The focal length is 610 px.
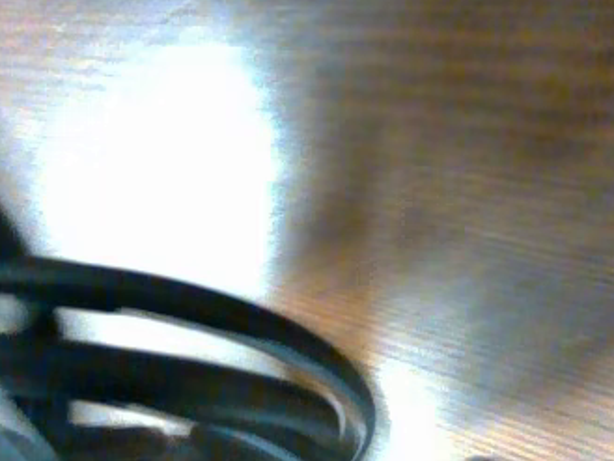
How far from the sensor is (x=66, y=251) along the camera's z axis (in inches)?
6.12

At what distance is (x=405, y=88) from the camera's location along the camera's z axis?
0.241ft

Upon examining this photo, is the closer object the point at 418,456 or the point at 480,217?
the point at 480,217

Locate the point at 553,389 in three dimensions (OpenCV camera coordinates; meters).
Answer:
(0.036, 0.023, 0.086)

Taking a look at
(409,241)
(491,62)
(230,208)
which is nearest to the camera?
(491,62)

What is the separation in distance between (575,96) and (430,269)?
33mm

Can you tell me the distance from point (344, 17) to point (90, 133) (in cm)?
6.5

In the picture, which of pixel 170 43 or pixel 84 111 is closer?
pixel 170 43

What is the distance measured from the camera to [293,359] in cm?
11.3

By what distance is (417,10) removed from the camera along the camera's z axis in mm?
67

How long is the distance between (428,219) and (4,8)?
0.086 m

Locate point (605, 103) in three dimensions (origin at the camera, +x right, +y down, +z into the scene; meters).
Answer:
(0.030, -0.013, 0.060)

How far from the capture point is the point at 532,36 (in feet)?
0.201

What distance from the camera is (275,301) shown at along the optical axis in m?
0.114

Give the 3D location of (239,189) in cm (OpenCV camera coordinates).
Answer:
(-1.1, -0.7, 10.2)

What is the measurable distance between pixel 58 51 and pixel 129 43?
0.020 metres

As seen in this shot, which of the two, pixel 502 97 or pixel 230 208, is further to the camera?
pixel 230 208

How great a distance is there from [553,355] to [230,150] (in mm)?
58

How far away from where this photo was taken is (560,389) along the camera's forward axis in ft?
0.279

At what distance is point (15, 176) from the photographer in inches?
5.84

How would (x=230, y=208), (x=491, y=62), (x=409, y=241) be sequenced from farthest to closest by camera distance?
(x=230, y=208) > (x=409, y=241) > (x=491, y=62)

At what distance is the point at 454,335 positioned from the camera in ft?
0.300

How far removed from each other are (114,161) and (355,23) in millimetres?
65
